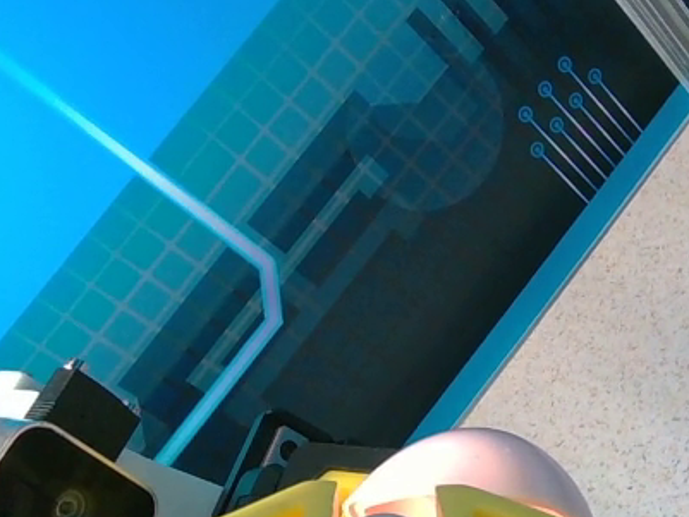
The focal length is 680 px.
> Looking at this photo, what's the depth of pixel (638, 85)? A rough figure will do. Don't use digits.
seventy-nine centimetres
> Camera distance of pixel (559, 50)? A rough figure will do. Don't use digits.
seventy-five centimetres
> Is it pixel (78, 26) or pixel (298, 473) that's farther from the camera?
pixel (78, 26)
